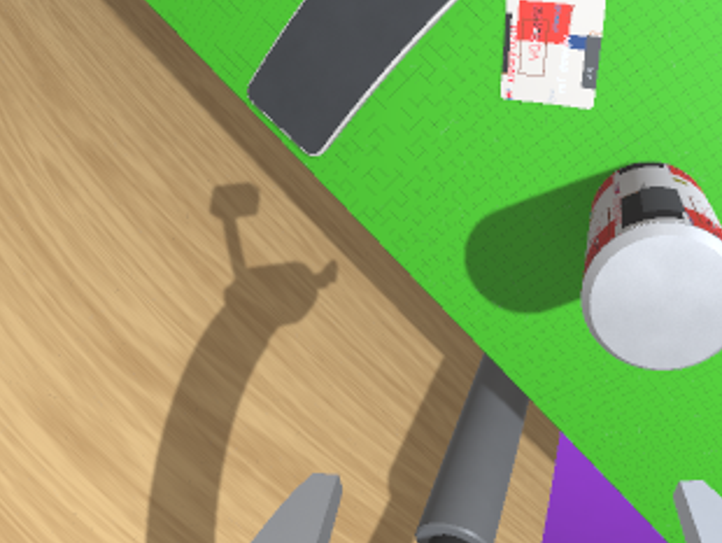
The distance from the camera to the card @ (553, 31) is 24.0 centimeters.
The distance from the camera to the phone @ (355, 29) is 28.3 centimeters.
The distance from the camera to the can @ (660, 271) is 16.9 centimeters.
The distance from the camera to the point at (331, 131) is 32.1 centimeters.
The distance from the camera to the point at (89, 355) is 50.1 centimeters.
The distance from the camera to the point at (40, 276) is 51.1 centimeters.
